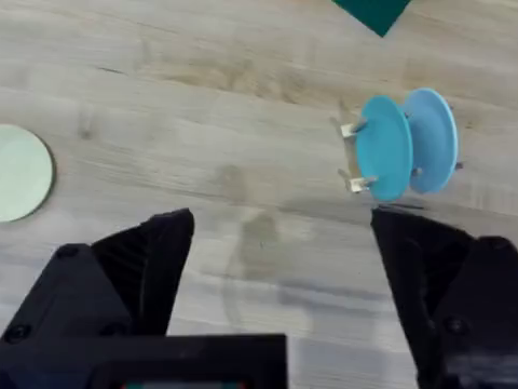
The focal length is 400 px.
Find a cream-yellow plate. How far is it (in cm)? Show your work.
Position in the image: (2, 179)
Edges: (2, 124), (2, 220)
Size in the image = 220 - 124 = 96 px
True size ≈ 11.5 cm
Depth = focal length × true size / size in the image = 400 × 11.5 / 96 = 47.9 cm
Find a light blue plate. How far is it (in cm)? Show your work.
Position in the image: (384, 138)
Edges: (384, 96), (384, 200)
Size in the image = 200 - 96 = 104 px
True size ≈ 11.2 cm
Depth = focal length × true size / size in the image = 400 × 11.2 / 104 = 43.1 cm
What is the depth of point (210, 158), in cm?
48.4
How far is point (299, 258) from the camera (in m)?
0.482
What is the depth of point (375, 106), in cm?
43.2
